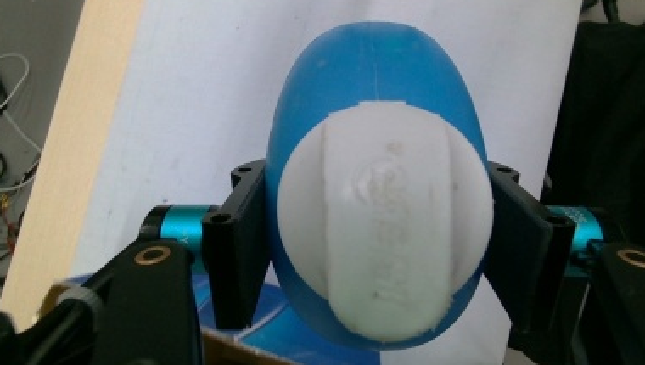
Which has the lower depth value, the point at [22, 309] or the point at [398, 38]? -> The point at [398, 38]
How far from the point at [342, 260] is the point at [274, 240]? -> 3.3 centimetres
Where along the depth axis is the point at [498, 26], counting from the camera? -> 41.5 centimetres
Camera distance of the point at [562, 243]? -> 7.1 centimetres
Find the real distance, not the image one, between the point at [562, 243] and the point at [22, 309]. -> 57.4 centimetres
